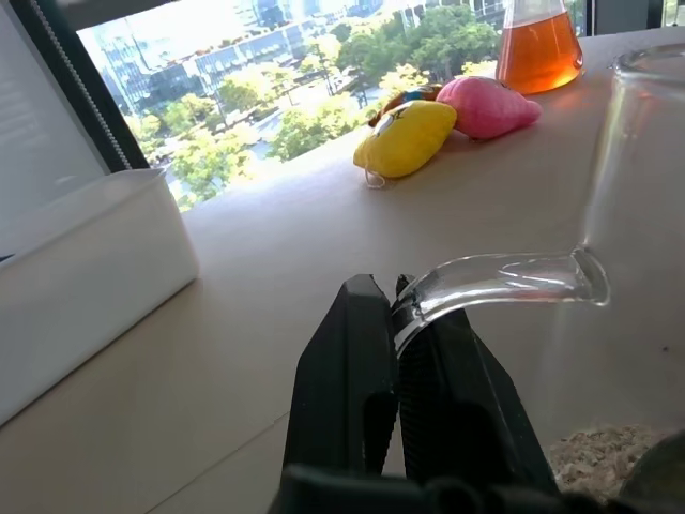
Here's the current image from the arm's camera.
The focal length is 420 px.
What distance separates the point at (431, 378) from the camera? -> approximately 68 millimetres
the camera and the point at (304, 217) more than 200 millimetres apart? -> yes
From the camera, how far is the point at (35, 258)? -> approximately 242 millimetres
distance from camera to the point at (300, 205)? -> approximately 431 millimetres
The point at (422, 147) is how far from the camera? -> approximately 401 millimetres
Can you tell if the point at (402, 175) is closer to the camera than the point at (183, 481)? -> no
